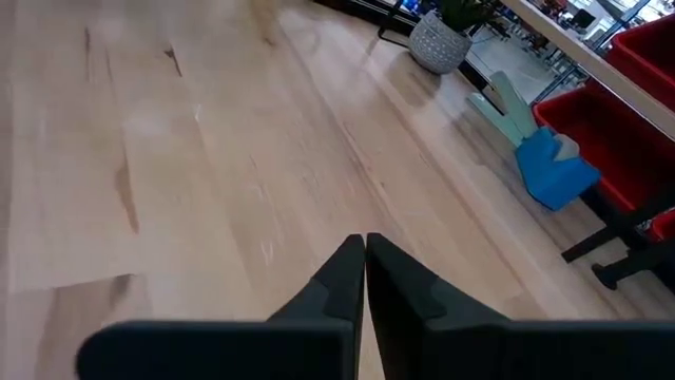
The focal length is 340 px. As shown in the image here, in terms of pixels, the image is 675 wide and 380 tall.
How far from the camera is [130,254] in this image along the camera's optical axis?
151 mm

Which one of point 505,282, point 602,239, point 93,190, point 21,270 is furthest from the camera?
point 602,239

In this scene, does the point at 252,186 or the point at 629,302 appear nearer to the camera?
the point at 252,186

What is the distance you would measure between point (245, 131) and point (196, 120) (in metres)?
0.033

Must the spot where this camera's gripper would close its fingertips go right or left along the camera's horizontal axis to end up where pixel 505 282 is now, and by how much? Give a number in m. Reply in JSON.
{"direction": "right", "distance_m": 0.126}

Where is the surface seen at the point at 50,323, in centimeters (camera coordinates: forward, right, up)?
(12.2, -10.3, -4.8)

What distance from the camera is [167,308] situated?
14.4cm

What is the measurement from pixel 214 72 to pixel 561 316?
347 mm

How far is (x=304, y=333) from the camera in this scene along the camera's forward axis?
3.4 cm

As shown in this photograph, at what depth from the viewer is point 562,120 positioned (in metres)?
1.482

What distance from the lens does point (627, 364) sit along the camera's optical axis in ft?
0.118

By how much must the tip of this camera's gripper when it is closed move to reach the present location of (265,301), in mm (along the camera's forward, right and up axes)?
(58, -46, -36)

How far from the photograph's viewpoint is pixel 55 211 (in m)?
0.148

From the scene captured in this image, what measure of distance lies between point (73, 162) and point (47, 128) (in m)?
0.025

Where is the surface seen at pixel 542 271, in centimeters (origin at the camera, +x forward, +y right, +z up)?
(31.6, 19.1, -7.6)

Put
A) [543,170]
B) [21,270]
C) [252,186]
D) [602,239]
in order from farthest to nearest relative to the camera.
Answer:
[543,170] → [602,239] → [252,186] → [21,270]

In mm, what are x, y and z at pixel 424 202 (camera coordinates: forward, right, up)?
(295, 75, -10)

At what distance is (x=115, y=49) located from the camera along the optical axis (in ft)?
0.763

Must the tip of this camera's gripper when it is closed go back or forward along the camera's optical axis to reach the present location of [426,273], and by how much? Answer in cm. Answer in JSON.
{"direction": "back", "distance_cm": 3.3}

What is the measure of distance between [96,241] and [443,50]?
518mm

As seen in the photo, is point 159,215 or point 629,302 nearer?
point 159,215

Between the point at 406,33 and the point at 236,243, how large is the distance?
563 millimetres

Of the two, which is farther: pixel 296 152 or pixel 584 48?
pixel 584 48

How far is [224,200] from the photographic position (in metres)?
0.195

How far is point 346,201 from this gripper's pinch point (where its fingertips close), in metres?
0.137

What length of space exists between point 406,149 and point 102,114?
252 millimetres

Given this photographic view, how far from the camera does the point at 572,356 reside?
1.40 inches
